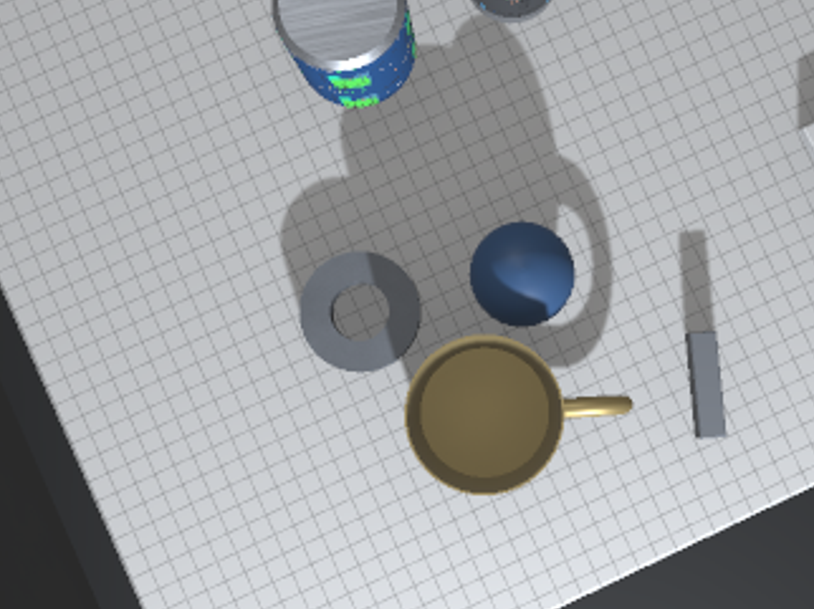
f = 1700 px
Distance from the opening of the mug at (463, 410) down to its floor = 6cm
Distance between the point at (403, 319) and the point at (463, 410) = 6cm
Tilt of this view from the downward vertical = 4 deg
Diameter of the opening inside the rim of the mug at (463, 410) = 8cm
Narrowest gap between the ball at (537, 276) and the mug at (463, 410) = 1cm
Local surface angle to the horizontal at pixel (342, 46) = 1 deg
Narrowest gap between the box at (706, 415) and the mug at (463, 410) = 4cm
